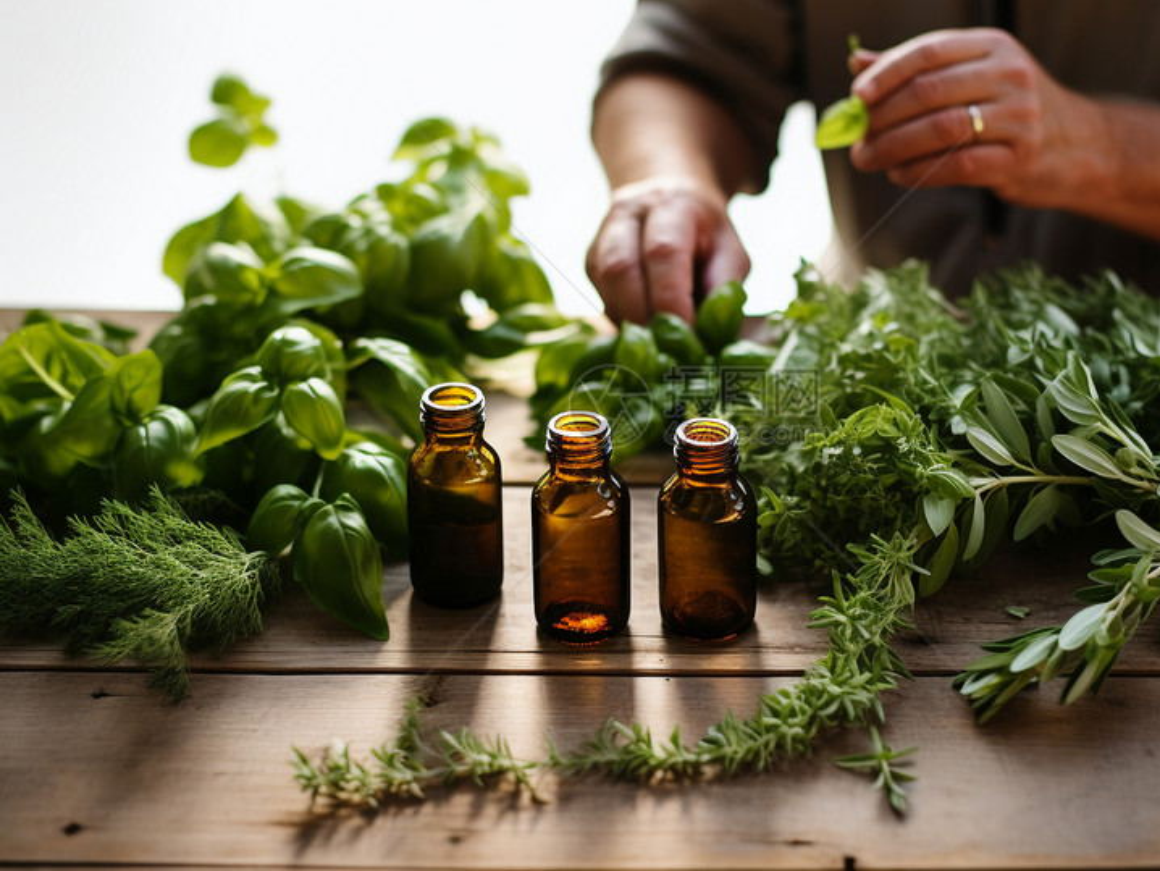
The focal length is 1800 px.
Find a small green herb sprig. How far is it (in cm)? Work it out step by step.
Position in the image: (671, 757)
Opposite edges: (312, 795), (899, 664)
Size in the image = √((899 − 312)² + (795 − 664)²) = 601 px
True size ≈ 18.7 cm
Distance from the camera = focal length × true size / size in the image = 1800 × 18.7 / 601 = 56.0 cm
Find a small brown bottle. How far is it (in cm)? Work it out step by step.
Position in the image: (580, 534)
Opposite edges: (577, 411), (582, 643)
Size in the image = √((582 − 577)² + (643 − 411)²) = 232 px
True size ≈ 7.9 cm
Distance from the camera = focal length × true size / size in the image = 1800 × 7.9 / 232 = 61.3 cm
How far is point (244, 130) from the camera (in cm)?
83.0
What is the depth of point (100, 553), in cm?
60.5
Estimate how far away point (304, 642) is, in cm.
60.9
